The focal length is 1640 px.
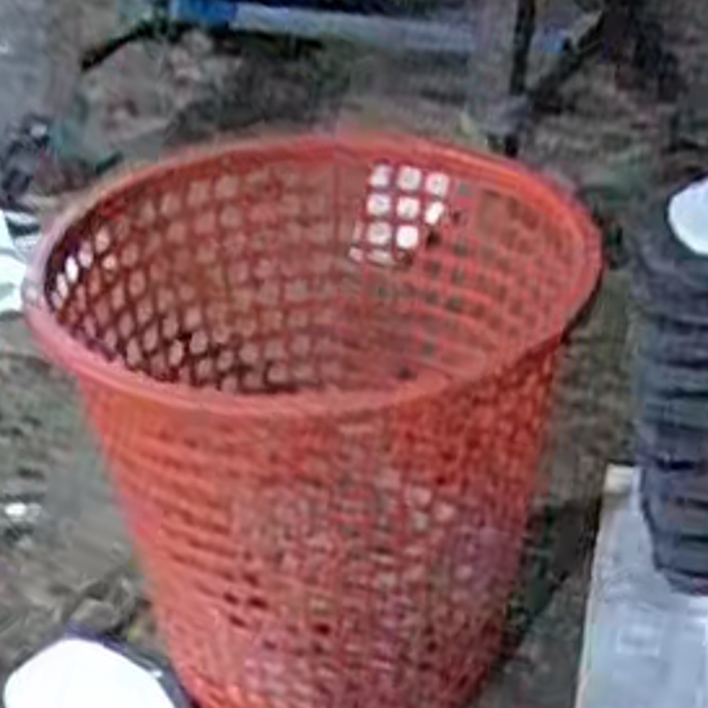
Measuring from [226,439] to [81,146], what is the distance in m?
0.962

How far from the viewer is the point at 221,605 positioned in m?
0.765

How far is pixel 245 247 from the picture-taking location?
35.28 inches

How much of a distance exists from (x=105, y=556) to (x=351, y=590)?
26.9 cm

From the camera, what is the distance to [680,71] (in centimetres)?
179.7

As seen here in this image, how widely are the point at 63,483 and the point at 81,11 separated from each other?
940mm

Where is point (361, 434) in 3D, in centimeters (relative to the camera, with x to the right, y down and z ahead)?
(0.3, 3.4, 68.4)

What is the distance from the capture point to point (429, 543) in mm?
747

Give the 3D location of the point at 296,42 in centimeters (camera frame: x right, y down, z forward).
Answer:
(-5.3, -28.7, 155.2)

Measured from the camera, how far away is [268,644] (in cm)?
77.6

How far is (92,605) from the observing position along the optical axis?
93.3cm

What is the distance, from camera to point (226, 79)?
162.9cm

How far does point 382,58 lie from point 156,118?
0.782 ft

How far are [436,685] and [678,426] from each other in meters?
0.226

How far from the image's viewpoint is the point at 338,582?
74.6 centimetres

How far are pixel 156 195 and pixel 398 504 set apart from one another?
9.36 inches

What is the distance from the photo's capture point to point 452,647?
796mm

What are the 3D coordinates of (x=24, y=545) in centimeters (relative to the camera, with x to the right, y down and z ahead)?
(-20.2, 11.8, 99.8)
